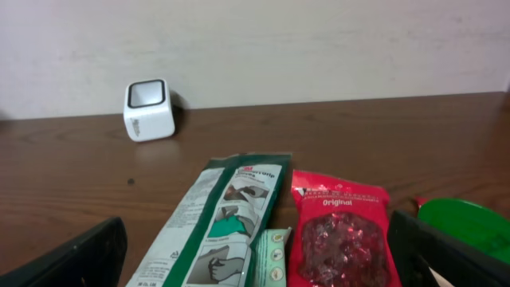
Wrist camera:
> Whether the red snack bag at <340, 255> is to the gripper's right.
Yes
> Am I, at my fingertips, closer than 320 mm to the package at <199, 255>?
Yes
> Relative to where the hand is now, is the pale green packet at <269, 268> left or right?
I'm going with right.
> What's the distance from my viewpoint to the red snack bag at <340, 255>?
Approximately 234 mm.
> how much up/down does the arm need to go, in the end effector's frame, to face the pale green packet at <269, 268> straight on
A correction of 128 mm down.
> Is the pale green packet at <269, 268> still farther away than 140 mm along the line the tool tip is pointing?
No
> In the camera's picture, would you move the gripper up or down to point at the red snack bag at <340, 255>?
Down, in its own frame.
